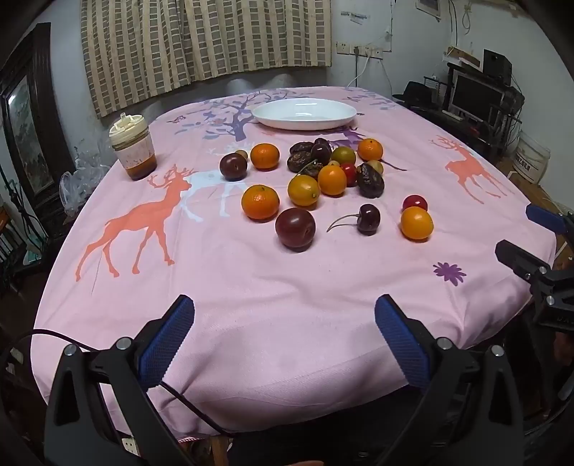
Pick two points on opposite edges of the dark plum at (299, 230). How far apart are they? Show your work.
Physical span ≈ 3.8 cm
Opposite edges: (275, 230), (315, 230)
Apparent span = 315 - 275 = 40 px
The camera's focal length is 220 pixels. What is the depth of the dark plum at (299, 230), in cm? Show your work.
Depth = focal length · physical span / apparent span = 220 · 3.8 / 40 = 20.9 cm
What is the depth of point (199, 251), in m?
0.222
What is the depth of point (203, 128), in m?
0.503
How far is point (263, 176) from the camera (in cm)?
31.9
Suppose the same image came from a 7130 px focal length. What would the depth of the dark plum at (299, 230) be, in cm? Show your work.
Depth = focal length · physical span / apparent span = 7130 · 3.8 / 40 = 677.4 cm
